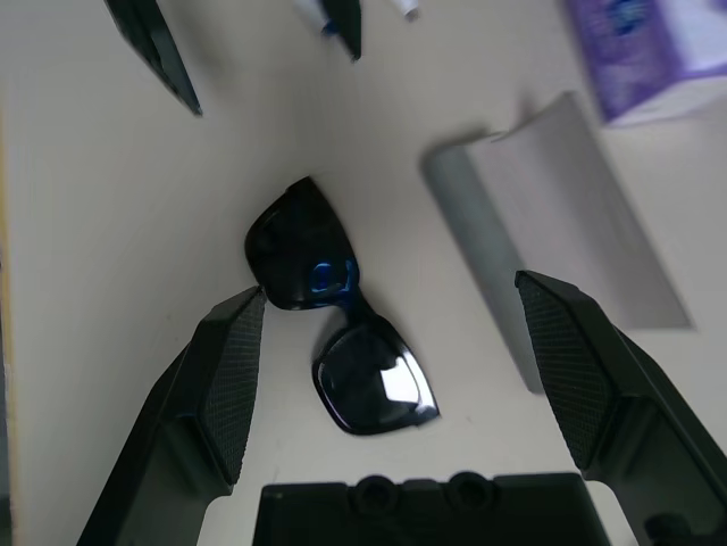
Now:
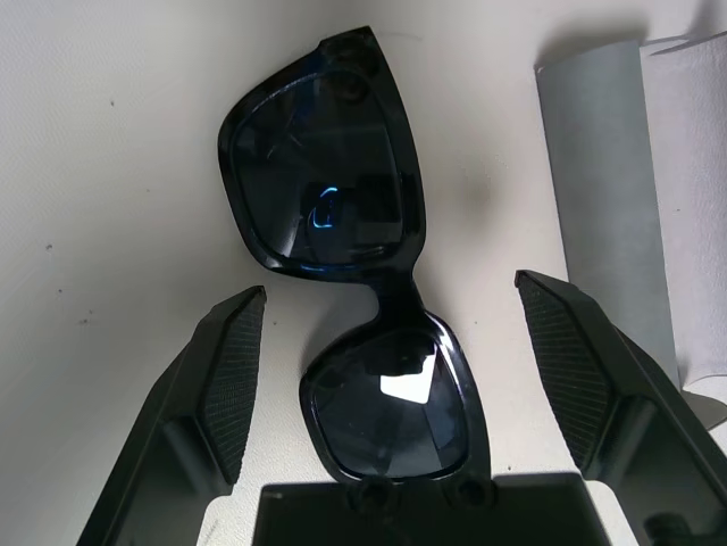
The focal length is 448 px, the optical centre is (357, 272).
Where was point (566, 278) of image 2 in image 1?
[472, 284]
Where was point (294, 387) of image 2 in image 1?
[308, 373]
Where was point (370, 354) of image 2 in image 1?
[351, 344]
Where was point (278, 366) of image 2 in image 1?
[297, 363]
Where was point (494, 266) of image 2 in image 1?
[420, 285]
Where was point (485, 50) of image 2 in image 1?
[385, 165]
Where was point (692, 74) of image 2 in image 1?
[525, 146]
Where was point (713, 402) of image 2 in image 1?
hidden
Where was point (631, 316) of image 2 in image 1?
[522, 301]
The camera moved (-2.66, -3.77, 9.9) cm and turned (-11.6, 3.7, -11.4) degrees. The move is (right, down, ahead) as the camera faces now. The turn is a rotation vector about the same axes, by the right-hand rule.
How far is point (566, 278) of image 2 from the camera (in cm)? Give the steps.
In image 1: (472, 284)
Lens distortion: small
Corrected for the turn = (472, 284) rotated by (11.6, -3.7, 11.4) degrees = (447, 213)
Parallax in x = 447 - 566 = -119 px
Pixels from centre = 447 - 357 = 90 px
Depth = (focal length * move right - pixels from centre * move ahead) / parallax = (448 * (-2.66) - 90 * 9.9) / (-119) = (-1191.68 - 891) / (-119) = -2082.68 / (-119) = 17.5 cm
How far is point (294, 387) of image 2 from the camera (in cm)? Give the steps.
In image 1: (308, 373)
Lens distortion: small
Corrected for the turn = (308, 373) rotated by (11.6, -3.7, 11.4) degrees = (270, 267)
Parallax in y = 267 - 387 = -120 px
Pixels from centre = 267 - 272 = -5 px
Depth = (focal length * move down - pixels from centre * move ahead) / parallax = (448 * (-3.77) - (-5) * 9.9) / (-120) = (-1688.96 - (-49.5)) / (-120) = -1639.46 / (-120) = 13.7 cm
